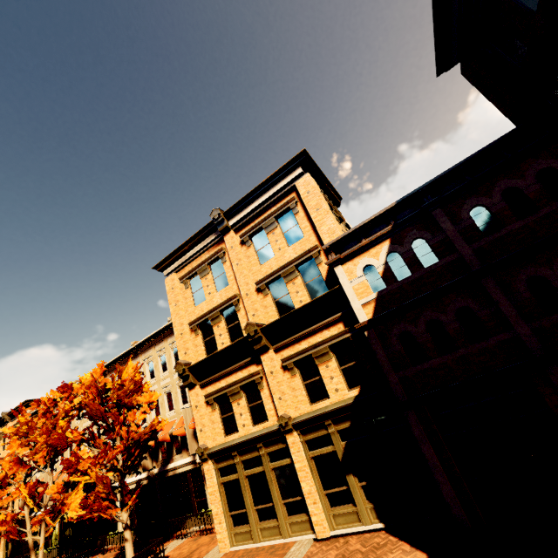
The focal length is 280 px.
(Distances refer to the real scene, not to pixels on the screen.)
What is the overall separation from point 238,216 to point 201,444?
11888 millimetres

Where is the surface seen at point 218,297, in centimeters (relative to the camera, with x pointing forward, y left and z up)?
(1542, 335, -104)

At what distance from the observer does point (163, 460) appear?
20625 millimetres

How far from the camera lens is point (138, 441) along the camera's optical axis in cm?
1455

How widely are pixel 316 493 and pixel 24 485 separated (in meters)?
20.8

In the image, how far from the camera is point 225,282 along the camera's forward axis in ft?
51.0

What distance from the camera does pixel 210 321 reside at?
15.3 m

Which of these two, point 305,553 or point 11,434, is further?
point 11,434

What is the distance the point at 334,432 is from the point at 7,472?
21.9m

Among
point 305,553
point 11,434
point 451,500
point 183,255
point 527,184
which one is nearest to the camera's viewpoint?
point 451,500

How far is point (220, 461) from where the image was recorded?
13281mm

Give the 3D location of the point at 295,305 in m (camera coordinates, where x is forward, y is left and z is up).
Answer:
(12.95, -0.75, -1.23)

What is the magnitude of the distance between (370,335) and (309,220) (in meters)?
6.17

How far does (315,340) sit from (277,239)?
17.7ft

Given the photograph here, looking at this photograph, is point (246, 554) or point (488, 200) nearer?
point (488, 200)

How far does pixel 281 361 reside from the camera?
41.9ft

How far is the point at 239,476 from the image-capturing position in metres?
12.5

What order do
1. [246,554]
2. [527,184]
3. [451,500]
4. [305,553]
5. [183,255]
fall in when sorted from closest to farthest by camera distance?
[451,500] → [527,184] → [305,553] → [246,554] → [183,255]

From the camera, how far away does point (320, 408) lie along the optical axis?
11148mm

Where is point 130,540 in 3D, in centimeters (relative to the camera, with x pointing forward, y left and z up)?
(1323, 705, -1238)

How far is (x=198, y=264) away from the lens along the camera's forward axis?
54.0 ft

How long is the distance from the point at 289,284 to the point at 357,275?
351cm
